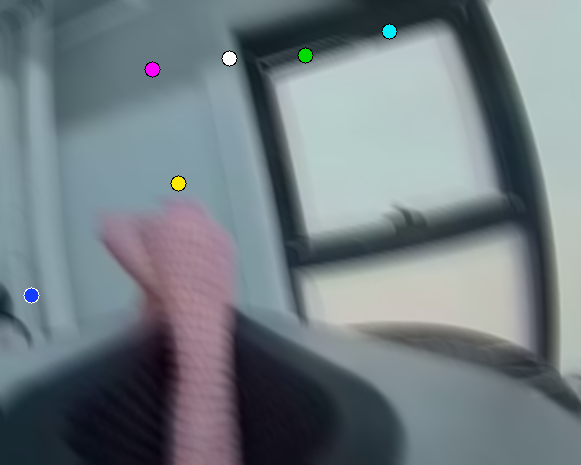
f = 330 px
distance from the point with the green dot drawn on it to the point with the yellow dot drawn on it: 68.8 centimeters
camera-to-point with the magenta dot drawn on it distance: 93.7 centimeters
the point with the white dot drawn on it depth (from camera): 93.1 centimeters
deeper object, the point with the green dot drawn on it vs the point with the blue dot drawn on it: the point with the green dot drawn on it
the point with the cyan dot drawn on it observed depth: 110.9 centimeters
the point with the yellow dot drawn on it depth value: 98.9 centimeters
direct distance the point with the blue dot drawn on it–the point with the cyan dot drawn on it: 155.9 centimeters
